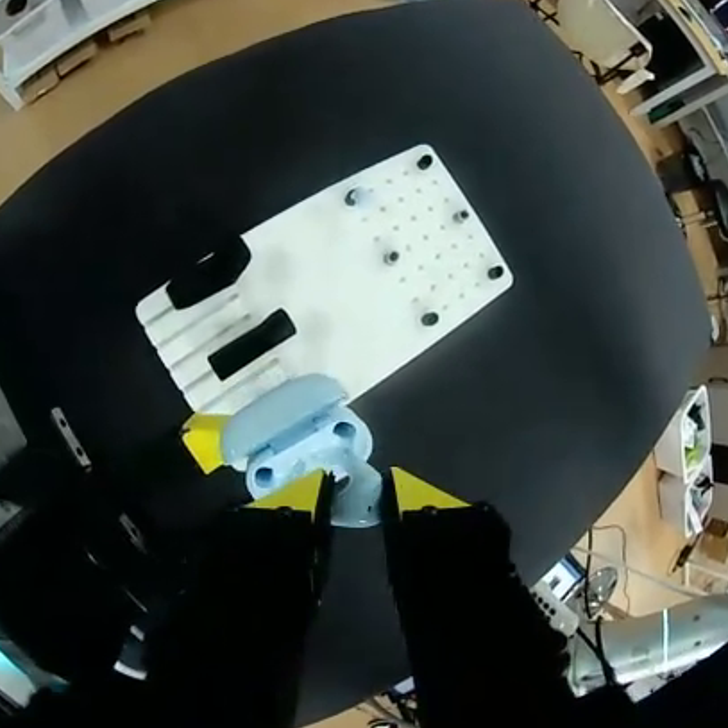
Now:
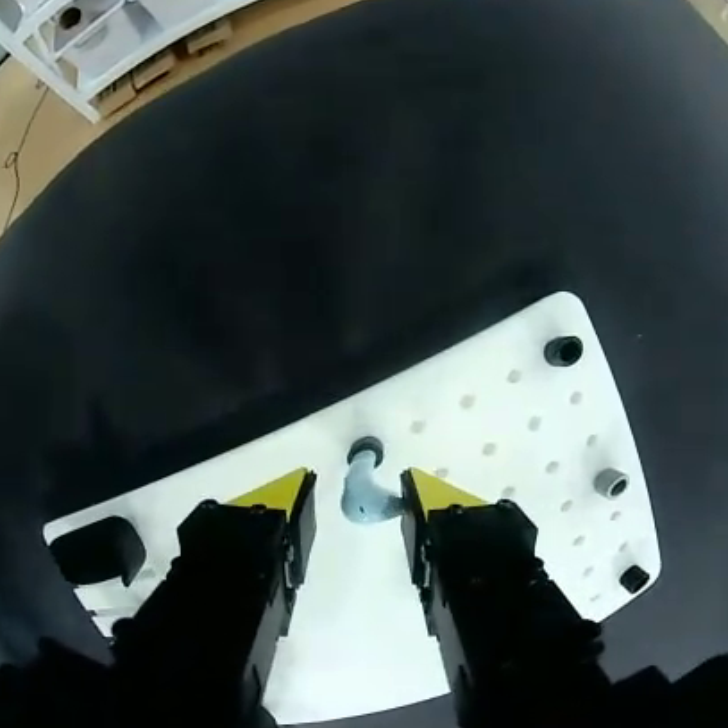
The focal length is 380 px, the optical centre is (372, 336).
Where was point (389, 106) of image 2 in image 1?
[347, 76]
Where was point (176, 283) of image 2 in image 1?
[255, 143]
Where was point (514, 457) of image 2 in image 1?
[416, 203]
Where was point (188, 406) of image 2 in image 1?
[266, 194]
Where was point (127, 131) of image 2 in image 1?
[203, 75]
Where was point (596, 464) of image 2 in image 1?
[455, 210]
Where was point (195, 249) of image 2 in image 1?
[264, 129]
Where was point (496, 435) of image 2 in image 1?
[407, 194]
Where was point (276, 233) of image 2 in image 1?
[304, 123]
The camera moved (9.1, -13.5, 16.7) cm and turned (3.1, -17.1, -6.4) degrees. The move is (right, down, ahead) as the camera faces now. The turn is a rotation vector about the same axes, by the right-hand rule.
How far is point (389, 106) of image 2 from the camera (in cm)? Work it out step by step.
In image 1: (347, 76)
Lens distortion: too large to triangulate
Depth ~ 14.8 cm
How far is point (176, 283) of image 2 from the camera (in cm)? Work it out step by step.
In image 1: (255, 143)
Lens distortion: too large to triangulate
Depth ~ 14.6 cm
